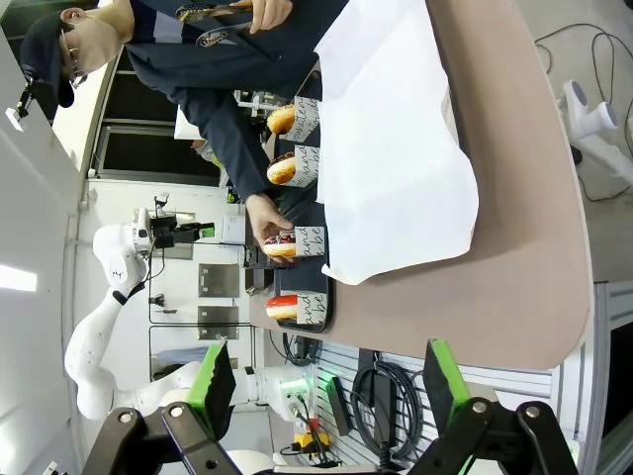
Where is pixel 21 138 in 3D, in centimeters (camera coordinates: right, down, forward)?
(-239.8, -91.5, 218.7)

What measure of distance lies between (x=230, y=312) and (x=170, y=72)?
349.5cm

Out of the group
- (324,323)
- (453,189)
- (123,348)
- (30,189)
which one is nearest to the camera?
(453,189)

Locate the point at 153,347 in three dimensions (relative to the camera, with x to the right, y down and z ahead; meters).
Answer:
(-1.741, 1.095, 3.639)

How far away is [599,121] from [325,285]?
47.8 centimetres

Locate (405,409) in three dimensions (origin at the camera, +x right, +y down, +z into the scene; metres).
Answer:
(0.181, 0.309, 0.635)

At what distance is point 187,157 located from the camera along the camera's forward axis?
13.305ft

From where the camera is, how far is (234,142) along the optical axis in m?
0.753

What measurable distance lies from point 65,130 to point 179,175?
1.494 m

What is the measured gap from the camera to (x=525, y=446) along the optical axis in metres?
0.076

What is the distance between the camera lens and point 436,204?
0.319 meters

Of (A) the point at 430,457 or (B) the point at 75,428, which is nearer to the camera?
(A) the point at 430,457

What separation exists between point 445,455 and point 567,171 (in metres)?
0.226

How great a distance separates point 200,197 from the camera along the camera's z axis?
404.6 cm

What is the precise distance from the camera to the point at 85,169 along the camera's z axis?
3.479 meters

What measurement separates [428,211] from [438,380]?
246 millimetres

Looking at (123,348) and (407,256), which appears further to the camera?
(123,348)

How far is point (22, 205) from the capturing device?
2.345 m

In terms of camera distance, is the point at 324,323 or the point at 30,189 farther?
the point at 30,189

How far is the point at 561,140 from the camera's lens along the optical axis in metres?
0.209

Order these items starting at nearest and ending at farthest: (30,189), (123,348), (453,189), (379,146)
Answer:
(453,189) → (379,146) → (30,189) → (123,348)

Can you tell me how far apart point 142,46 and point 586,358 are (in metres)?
0.940

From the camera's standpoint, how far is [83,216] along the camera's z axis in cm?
358.8
